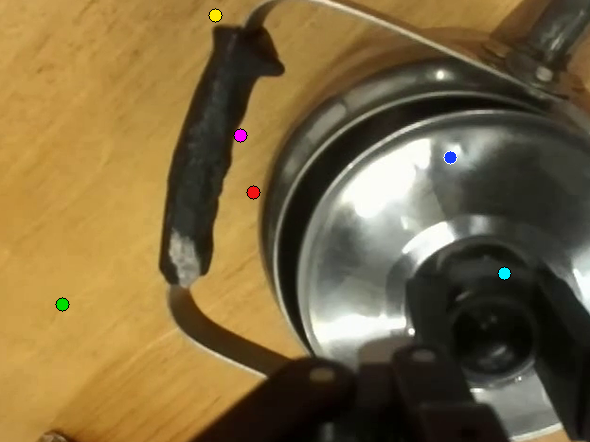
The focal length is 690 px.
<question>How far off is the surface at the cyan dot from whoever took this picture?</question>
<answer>0.157 m.</answer>
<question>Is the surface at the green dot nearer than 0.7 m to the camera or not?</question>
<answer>Yes.</answer>
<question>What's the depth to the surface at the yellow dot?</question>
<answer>0.241 m.</answer>
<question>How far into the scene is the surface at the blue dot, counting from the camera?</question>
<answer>0.160 m.</answer>
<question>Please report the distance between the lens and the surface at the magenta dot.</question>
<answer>0.255 m.</answer>
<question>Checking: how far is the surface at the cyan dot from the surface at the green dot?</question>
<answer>0.198 m.</answer>
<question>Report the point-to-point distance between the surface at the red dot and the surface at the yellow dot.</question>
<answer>0.063 m.</answer>
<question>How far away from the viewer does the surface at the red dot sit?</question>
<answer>0.262 m.</answer>
